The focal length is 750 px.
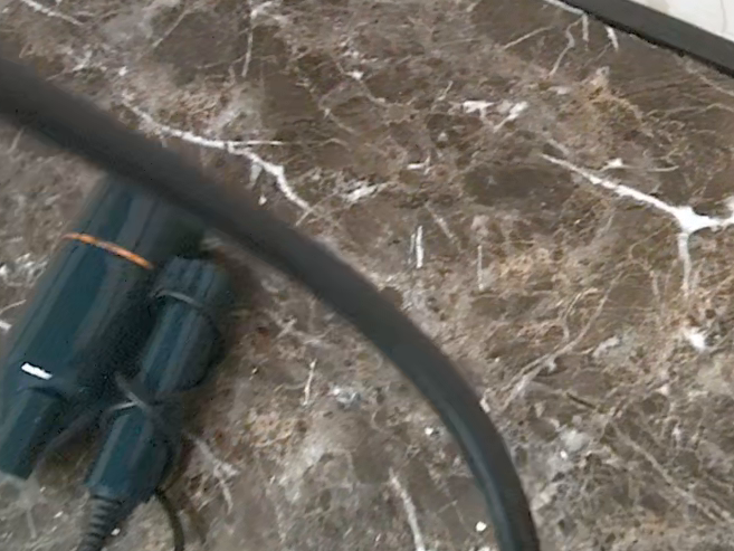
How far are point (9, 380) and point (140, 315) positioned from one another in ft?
0.222

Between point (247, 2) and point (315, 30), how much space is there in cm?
7.4

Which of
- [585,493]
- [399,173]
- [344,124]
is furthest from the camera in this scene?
[344,124]

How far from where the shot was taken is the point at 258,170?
1.742 feet

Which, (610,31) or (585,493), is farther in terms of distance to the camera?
(610,31)

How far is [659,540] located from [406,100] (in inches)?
12.08

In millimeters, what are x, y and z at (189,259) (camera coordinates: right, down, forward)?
(-97, -10, 471)

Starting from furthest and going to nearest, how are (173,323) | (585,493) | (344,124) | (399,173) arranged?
(344,124), (399,173), (173,323), (585,493)

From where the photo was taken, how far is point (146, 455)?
42.4 cm

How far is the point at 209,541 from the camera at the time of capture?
429 mm

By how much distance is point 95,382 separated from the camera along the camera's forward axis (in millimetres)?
452

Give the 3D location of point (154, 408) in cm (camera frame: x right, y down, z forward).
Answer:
(-10.4, 6.4, 43.1)

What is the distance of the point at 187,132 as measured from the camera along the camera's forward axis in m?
0.572

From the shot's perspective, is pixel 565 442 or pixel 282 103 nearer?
pixel 565 442

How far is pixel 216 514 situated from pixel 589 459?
0.203 meters

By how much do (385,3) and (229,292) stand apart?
23.5 centimetres

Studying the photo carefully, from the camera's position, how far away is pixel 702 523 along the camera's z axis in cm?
32.9

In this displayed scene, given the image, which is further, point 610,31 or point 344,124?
point 344,124

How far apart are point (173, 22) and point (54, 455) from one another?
0.319 metres

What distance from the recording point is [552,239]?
0.422m

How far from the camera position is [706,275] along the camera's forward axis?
14.81 inches

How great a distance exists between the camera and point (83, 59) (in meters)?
0.653

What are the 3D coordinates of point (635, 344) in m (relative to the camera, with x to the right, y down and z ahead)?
(0.143, 0.034, 0.377)
